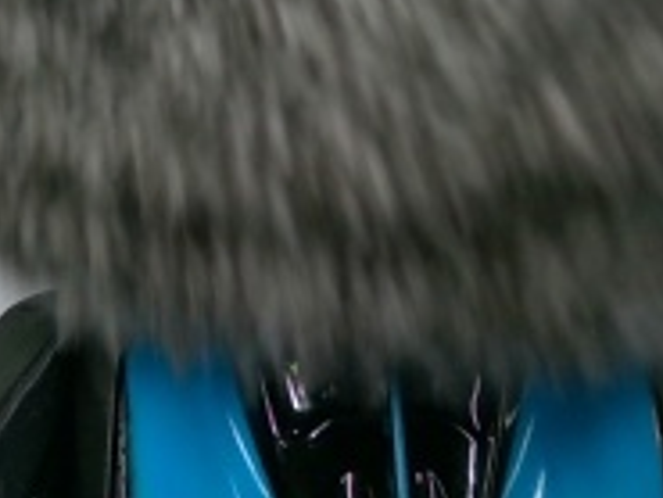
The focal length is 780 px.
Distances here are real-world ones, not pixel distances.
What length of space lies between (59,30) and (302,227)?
29 mm

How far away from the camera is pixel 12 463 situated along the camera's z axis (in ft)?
0.212

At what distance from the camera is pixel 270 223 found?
0.061 metres

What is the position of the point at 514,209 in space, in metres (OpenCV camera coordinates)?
(0.014, -0.003, 0.062)

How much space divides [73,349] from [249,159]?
0.101 feet

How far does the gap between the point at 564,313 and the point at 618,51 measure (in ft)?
0.067

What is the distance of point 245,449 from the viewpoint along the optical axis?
0.073 metres

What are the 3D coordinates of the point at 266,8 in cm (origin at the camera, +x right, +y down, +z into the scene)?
(-0.5, -1.9, 6.4)

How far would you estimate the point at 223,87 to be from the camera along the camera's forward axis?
6.1 centimetres

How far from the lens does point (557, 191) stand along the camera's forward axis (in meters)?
0.061

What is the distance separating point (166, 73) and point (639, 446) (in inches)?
2.20

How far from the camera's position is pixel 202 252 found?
0.202 ft

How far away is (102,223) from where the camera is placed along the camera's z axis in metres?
0.061

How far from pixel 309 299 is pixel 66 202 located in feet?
0.069

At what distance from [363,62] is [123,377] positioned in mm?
39

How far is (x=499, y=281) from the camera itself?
0.206ft

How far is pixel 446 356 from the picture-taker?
0.064 meters

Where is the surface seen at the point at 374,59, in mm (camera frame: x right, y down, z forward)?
(3, -15, 61)
